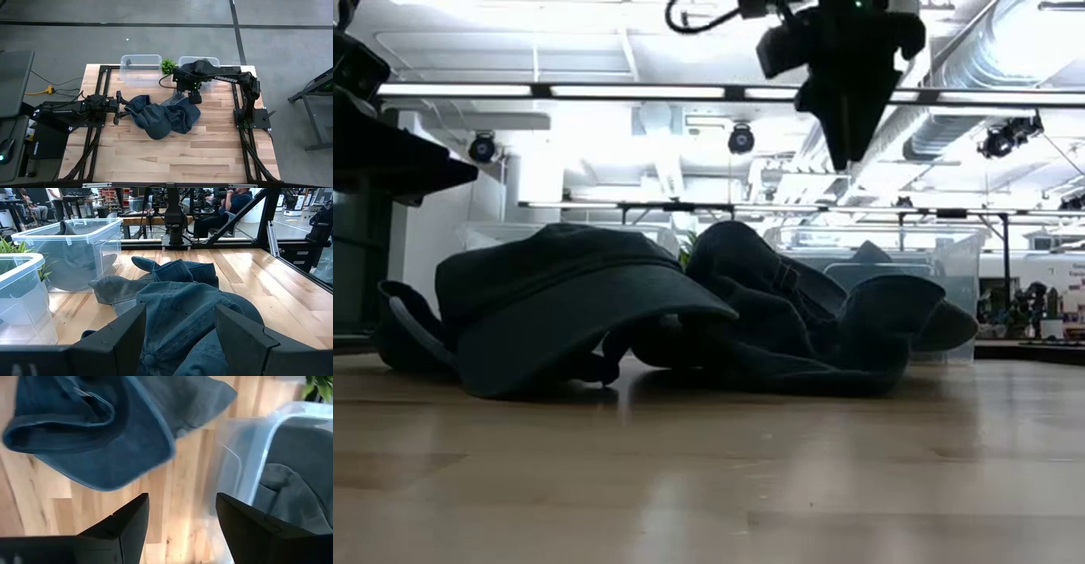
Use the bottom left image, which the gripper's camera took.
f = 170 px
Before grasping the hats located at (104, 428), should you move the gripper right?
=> no
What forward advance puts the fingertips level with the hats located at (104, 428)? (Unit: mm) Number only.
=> 134
